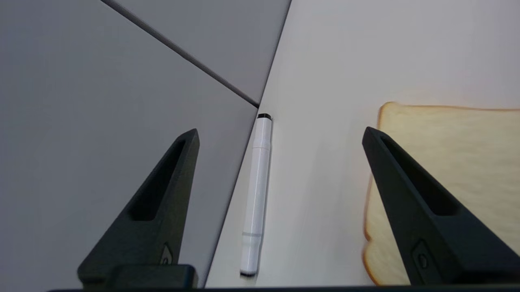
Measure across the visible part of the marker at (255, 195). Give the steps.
True size ≈ 16.1 cm
Edges: (247, 276), (265, 113)
Size in pixels = sqrt((265 - 247)^2 + (276 - 113)^2) = 164 px
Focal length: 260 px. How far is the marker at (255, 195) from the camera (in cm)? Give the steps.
Distance = focal length * true size / size in pixels = 260 * 16.1 / 164 = 25.5 cm
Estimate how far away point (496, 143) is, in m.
0.157
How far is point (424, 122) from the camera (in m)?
0.180
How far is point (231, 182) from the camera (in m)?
0.286
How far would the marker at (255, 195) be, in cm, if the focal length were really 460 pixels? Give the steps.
Distance = focal length * true size / size in pixels = 460 * 16.1 / 164 = 45.2 cm
